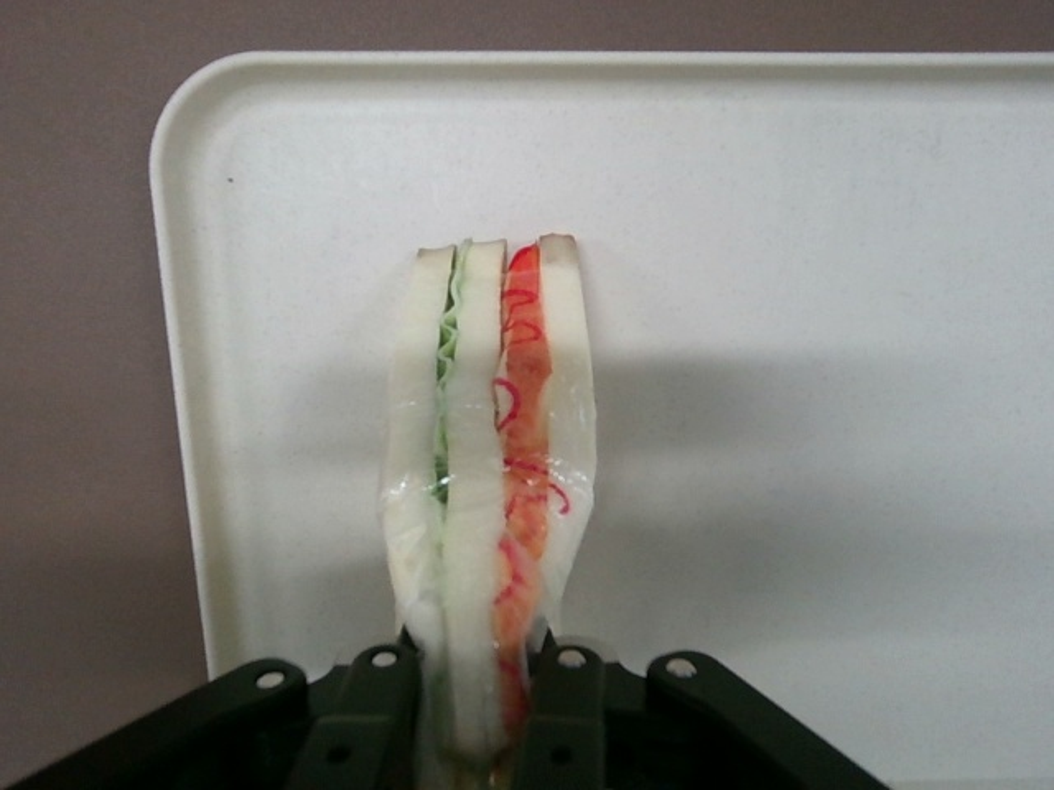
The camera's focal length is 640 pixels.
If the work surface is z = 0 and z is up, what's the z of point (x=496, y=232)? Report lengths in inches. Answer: 0.0 inches
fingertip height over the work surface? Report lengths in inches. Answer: 2.1 inches
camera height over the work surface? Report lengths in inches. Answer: 8.0 inches
